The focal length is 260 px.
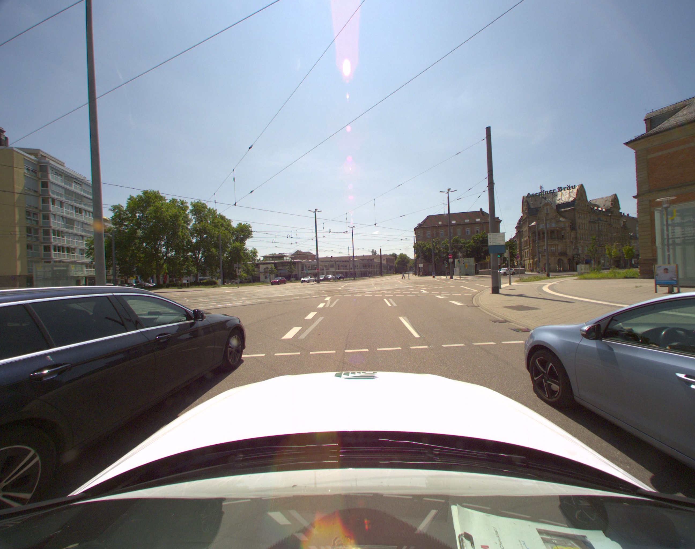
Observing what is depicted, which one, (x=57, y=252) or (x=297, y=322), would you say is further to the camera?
(x=57, y=252)

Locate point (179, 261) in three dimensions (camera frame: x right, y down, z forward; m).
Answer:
(-41.64, -2.77, 62.65)

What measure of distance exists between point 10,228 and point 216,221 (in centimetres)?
3119

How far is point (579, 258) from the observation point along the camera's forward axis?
78.7m

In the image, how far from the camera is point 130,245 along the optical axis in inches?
1916

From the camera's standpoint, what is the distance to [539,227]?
7925cm

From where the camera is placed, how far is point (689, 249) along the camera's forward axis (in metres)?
13.1

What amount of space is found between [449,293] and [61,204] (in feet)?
224

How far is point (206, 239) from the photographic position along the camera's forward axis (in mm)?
63131

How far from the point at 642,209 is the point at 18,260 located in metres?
77.1

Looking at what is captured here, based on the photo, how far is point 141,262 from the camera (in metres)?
53.2

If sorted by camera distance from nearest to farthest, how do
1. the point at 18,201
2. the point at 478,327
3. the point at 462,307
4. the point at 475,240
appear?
the point at 478,327, the point at 462,307, the point at 18,201, the point at 475,240

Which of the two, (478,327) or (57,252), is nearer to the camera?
(478,327)

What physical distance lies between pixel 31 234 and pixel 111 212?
1162 cm

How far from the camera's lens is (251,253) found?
72.7m

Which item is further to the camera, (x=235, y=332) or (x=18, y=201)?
(x=18, y=201)

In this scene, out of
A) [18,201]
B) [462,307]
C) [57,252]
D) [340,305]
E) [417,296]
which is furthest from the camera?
[57,252]

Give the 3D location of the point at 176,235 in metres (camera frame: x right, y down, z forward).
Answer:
(-34.48, -7.22, 50.95)

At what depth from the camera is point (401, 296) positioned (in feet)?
52.5

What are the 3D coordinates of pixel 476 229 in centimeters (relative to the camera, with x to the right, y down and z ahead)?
(3809, -1313, 7965)

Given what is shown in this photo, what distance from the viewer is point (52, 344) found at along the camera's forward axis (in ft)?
7.00

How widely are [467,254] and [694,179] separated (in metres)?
54.9

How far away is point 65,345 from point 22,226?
63.7 metres
